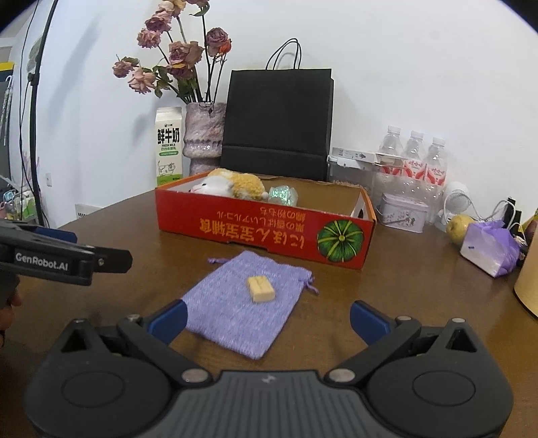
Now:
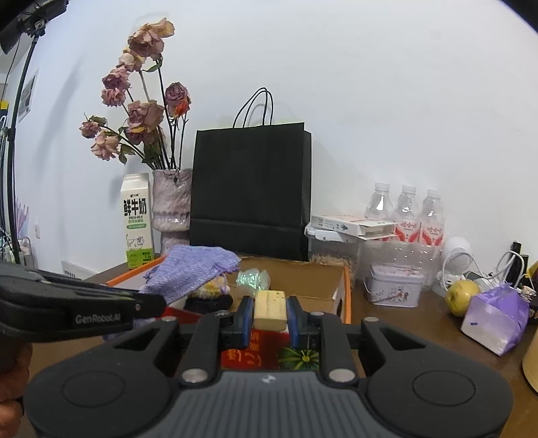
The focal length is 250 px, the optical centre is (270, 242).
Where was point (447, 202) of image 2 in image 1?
[449, 151]
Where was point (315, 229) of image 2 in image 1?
[337, 157]
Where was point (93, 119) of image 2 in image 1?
[126, 59]
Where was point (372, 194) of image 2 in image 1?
[385, 135]
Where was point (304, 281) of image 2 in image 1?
[326, 200]
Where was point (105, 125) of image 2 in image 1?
[138, 64]
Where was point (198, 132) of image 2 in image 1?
[233, 72]
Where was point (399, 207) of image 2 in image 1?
[408, 149]
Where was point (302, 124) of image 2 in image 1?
[329, 70]
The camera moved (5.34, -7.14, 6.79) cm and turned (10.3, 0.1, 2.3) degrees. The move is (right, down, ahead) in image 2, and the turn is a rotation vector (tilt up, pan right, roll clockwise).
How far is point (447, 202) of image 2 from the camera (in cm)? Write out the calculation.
Match in image 1: (449, 151)
Lens distortion: too large to triangulate
Estimated depth ≈ 46.4 cm
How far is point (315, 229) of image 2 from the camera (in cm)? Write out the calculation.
Match in image 1: (337, 157)
Lens distortion: too large to triangulate
Estimated depth ≈ 46.7 cm
